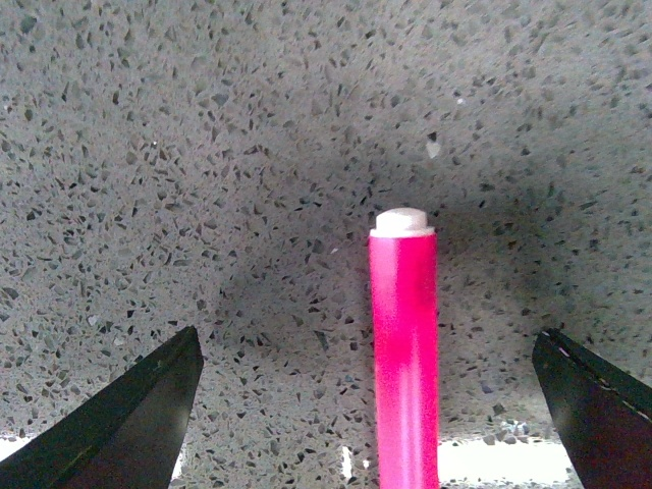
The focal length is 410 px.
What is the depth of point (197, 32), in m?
0.099
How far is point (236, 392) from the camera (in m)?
0.109
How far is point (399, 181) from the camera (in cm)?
10.0
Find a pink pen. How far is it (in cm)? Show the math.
Position in the image: (404, 345)
Opposite edges: (374, 349), (437, 348)
Span in the image = sqrt((437 - 374)^2 + (349 - 348)^2) = 63 px
True span ≈ 1.5 cm
Depth = focal length * true span / span in the image = 410 * 1.5 / 63 = 9.8 cm
